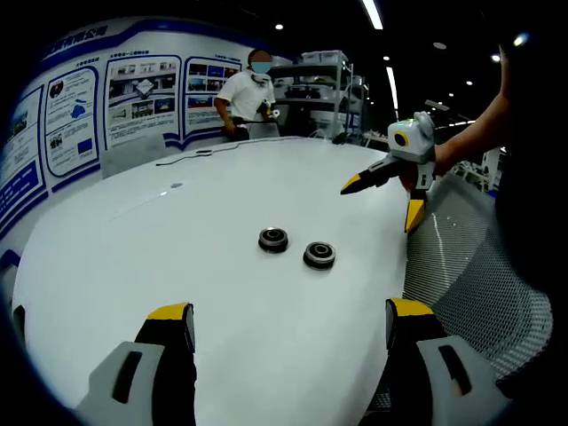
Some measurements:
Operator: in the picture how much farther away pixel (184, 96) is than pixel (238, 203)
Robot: around 127.1 centimetres
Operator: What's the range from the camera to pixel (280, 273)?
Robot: around 23.4 centimetres
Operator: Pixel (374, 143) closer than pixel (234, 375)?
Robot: nope
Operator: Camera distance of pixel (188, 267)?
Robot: around 22.8 centimetres
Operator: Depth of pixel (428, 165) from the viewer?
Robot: around 22.7 centimetres
